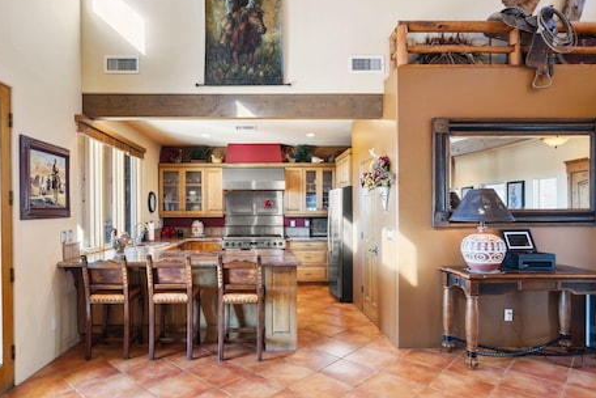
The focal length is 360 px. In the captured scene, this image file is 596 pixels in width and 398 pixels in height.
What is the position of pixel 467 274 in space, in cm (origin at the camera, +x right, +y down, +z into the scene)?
(143, 64, 327)

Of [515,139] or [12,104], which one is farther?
[515,139]

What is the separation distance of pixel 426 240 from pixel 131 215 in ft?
14.1

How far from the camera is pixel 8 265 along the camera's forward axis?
2.56 meters

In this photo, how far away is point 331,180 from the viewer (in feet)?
23.3

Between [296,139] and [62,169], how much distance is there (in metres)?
4.12

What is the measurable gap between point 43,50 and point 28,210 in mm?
1426

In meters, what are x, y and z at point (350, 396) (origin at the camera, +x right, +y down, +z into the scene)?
(0.37, 1.45, 2.72)

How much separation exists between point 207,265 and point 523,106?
11.3ft

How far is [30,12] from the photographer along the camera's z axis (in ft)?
9.17

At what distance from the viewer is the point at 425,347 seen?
3662 millimetres

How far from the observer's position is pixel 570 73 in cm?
379

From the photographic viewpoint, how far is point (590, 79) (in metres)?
3.79

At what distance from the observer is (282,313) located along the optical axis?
357 cm

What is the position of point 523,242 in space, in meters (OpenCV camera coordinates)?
(2.12, 0.41, 3.67)

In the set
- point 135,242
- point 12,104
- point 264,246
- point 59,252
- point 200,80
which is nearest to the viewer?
point 12,104

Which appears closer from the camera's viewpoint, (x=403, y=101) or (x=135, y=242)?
(x=403, y=101)

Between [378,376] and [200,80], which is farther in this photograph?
[200,80]

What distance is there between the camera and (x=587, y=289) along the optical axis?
3.32 metres

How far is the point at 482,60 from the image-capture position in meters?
4.07

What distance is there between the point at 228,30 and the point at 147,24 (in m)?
0.89

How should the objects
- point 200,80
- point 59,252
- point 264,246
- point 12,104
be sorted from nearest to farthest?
point 12,104 → point 59,252 → point 200,80 → point 264,246

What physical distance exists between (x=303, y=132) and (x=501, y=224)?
3.23 metres
